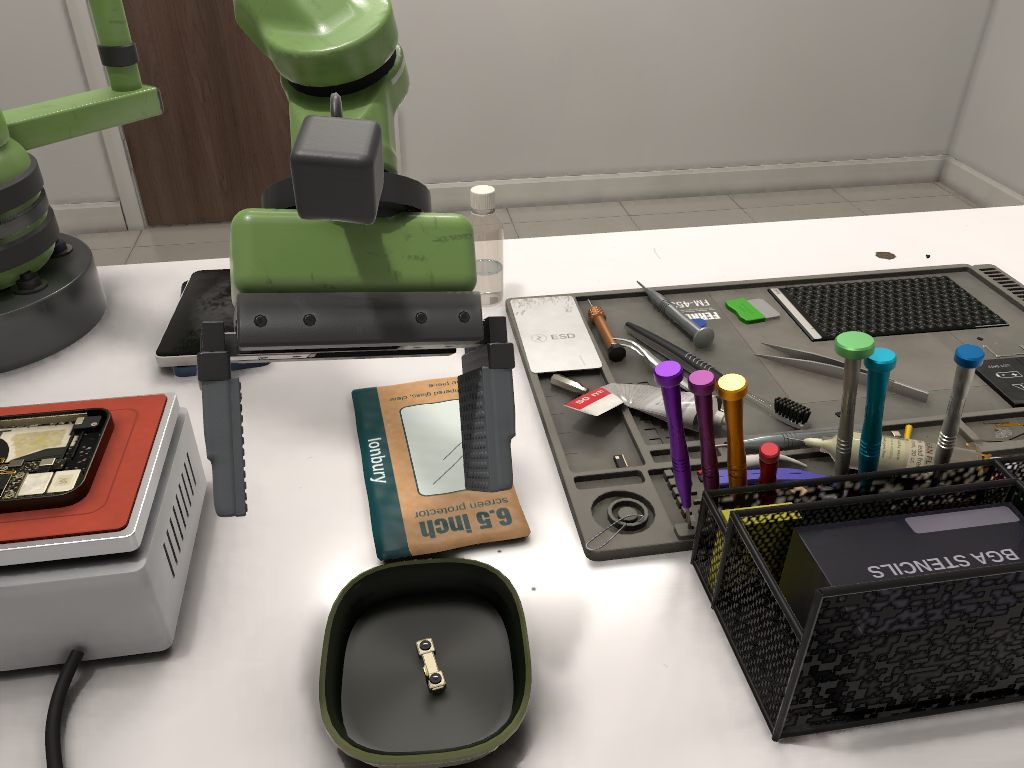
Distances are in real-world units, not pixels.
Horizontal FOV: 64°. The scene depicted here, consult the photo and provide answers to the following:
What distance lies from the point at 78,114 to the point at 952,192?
3.068m

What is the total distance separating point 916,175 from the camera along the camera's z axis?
3.060m

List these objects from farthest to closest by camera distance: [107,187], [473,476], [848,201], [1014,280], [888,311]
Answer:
1. [848,201]
2. [107,187]
3. [1014,280]
4. [888,311]
5. [473,476]

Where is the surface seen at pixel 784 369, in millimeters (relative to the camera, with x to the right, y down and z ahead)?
(204, -11, 618)

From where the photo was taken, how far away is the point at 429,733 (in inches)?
14.55

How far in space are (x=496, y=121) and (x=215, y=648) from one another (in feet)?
8.225

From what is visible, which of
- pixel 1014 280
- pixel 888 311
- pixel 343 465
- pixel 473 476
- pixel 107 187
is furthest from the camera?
pixel 107 187

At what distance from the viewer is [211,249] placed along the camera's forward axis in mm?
2586

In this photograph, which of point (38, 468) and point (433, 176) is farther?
point (433, 176)

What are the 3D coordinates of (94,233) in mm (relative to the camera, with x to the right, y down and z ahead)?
(-1356, -489, 2686)

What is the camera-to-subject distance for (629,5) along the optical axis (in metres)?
2.578

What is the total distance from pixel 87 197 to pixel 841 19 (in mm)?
2506

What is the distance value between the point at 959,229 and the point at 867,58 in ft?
7.535

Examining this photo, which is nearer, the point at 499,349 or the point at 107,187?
the point at 499,349

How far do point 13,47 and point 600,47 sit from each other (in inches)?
68.28

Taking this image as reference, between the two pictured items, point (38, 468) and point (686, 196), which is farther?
point (686, 196)

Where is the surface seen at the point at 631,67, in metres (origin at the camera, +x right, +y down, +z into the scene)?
(0.388, -1.028, 2.685)

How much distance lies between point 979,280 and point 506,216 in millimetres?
2168

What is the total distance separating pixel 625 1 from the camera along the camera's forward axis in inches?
101.16

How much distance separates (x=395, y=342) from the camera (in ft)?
1.063

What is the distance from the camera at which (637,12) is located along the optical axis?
259.3 centimetres

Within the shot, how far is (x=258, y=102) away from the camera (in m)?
2.561

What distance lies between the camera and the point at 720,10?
263.1cm
